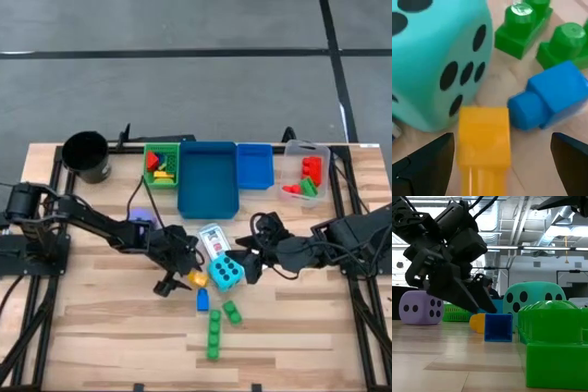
Q: how much to nudge the hand left or right for the blue brick at column 552, row 94
Don't use digits.
A: three centimetres to the right
Q: Nearer to the end effector: the yellow brick at column 482, row 142 or the cyan die at column 407, row 56?
A: the yellow brick
Q: What forward advance puts the fingertips level with the blue brick at column 552, row 94? Don't use digits.
A: three centimetres
